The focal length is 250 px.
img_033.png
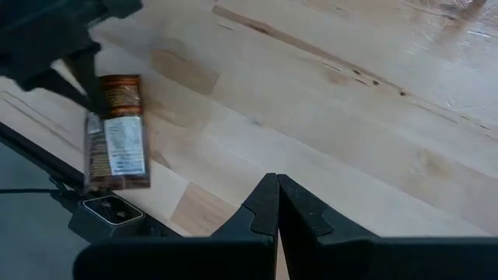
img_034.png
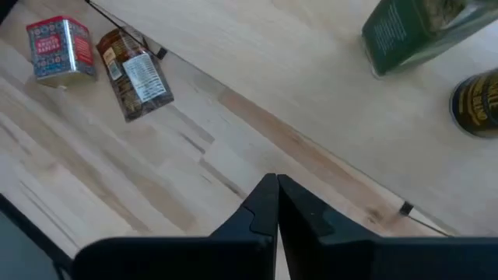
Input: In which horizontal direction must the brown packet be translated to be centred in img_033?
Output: Right
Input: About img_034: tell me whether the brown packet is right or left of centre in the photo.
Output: Left
